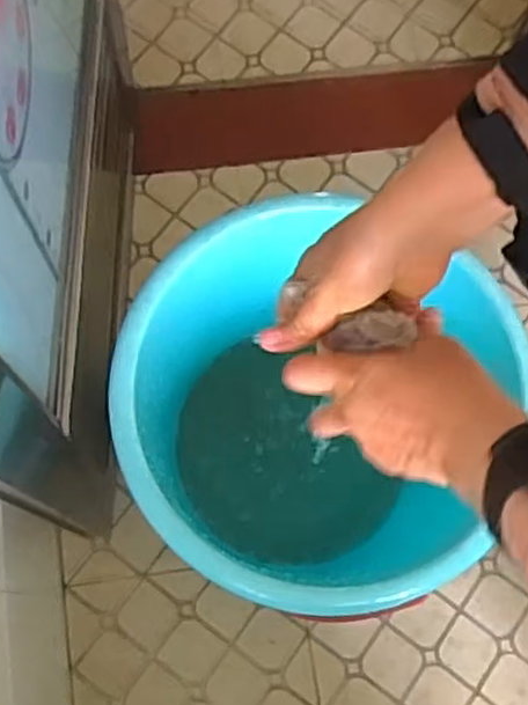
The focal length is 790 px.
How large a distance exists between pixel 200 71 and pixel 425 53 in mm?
355

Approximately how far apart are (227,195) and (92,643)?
65.5 cm

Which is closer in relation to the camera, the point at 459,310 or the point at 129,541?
the point at 459,310

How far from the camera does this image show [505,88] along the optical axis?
373 millimetres

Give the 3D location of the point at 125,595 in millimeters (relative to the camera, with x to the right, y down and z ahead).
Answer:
(-177, 311, 990)

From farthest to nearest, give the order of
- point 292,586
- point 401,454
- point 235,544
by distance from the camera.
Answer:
point 235,544
point 292,586
point 401,454

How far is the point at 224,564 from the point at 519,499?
364mm

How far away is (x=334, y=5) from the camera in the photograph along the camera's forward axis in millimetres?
1264

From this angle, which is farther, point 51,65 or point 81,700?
point 51,65

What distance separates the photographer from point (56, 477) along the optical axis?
0.992m

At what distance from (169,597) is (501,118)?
0.785 meters

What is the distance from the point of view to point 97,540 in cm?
99.6

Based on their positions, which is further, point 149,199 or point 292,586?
point 149,199

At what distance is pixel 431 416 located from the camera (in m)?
0.417

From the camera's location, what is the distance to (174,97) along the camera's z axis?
120.0 centimetres

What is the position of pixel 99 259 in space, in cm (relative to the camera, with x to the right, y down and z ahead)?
(-23.4, -13.0, 111.6)

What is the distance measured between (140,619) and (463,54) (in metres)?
0.979

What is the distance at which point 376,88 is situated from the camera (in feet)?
4.146

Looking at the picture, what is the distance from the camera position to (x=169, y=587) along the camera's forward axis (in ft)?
3.276

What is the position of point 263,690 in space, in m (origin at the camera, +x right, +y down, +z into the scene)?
(-0.001, 0.426, 0.972)

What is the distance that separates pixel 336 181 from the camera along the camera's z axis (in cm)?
120.7

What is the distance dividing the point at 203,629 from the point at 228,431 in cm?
26.0

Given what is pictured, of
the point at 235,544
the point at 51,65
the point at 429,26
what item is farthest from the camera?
the point at 429,26
